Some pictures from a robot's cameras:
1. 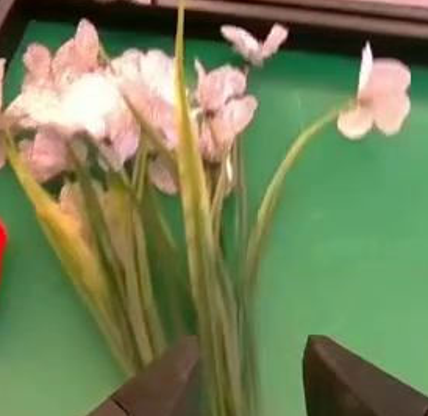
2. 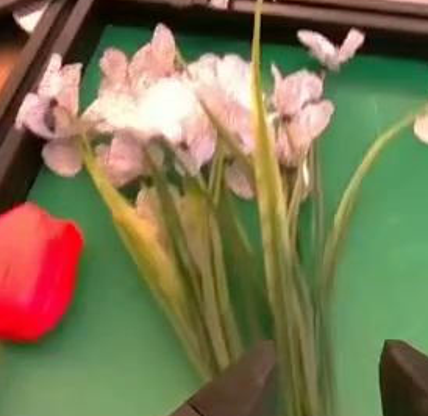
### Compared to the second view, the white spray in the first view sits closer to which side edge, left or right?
left

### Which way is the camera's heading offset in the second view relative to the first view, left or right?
left

